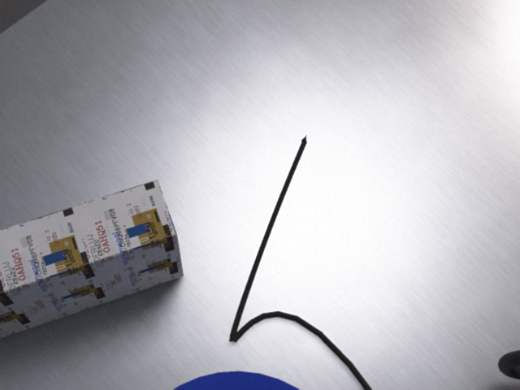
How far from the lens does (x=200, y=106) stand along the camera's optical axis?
704 millimetres

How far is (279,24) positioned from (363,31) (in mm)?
69

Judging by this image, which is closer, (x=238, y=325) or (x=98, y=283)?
(x=98, y=283)

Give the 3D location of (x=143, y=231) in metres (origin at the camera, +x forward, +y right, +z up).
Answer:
(0.564, -0.073, -0.023)

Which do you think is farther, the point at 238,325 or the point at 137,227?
the point at 238,325

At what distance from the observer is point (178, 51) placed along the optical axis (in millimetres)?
721

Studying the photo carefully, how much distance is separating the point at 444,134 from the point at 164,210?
0.25 meters

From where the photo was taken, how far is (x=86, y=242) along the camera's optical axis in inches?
22.07

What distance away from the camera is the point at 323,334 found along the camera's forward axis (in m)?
0.64

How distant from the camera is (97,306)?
64.4 cm

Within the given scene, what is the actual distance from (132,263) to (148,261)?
12mm

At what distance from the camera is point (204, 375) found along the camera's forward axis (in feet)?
2.02

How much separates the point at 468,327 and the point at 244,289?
0.538 feet

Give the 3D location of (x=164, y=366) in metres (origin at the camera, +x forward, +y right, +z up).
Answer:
(0.631, -0.067, -0.121)

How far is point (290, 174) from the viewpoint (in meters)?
0.68

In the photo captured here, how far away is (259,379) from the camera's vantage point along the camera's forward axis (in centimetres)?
61.6

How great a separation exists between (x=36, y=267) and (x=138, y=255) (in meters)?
0.06

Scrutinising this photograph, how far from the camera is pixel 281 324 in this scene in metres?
0.65

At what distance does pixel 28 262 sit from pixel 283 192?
0.21 m

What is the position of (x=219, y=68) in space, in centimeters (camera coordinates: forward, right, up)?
(71.7, -3.2, 10.1)
